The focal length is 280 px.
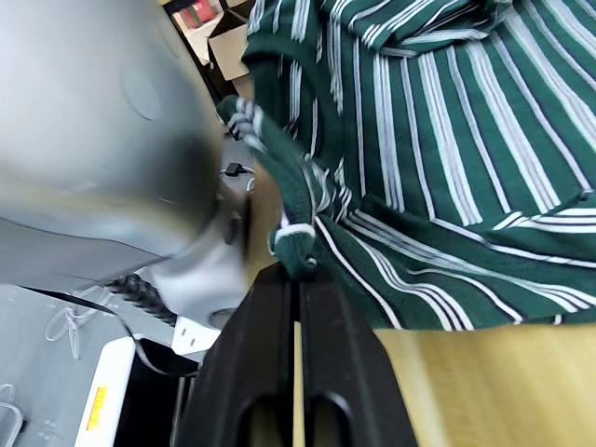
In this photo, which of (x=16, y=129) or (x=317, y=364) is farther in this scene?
(x=16, y=129)

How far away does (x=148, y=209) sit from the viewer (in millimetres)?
135

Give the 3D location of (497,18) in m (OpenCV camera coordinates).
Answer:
(0.156, -0.175, 0.217)

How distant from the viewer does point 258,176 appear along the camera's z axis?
0.775 ft

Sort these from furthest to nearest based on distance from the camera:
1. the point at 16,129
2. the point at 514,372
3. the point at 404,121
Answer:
the point at 404,121
the point at 514,372
the point at 16,129

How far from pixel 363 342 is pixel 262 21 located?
9.85 inches

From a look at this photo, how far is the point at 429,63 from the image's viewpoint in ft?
0.727

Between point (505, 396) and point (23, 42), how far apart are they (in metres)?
0.216

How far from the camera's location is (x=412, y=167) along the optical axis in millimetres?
184

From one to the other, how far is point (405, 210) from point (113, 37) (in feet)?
0.540

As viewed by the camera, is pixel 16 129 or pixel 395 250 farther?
pixel 395 250

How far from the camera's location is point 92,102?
107 mm

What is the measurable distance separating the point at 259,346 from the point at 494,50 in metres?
0.267

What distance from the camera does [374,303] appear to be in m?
0.130

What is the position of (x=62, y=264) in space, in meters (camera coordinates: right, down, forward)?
(-0.113, 0.011, 0.136)

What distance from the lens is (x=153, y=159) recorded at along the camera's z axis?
0.129 m

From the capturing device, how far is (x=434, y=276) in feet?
0.434
